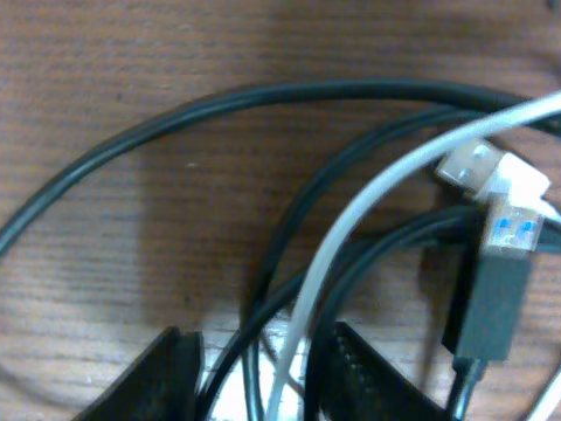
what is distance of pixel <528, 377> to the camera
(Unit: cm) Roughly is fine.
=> 11
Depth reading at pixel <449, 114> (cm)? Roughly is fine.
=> 10
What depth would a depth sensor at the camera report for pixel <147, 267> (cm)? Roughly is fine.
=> 10
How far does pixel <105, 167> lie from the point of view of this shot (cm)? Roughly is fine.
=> 9
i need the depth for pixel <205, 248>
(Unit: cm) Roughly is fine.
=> 10
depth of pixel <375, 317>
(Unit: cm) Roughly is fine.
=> 11
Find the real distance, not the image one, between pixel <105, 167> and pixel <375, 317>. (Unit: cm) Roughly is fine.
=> 8
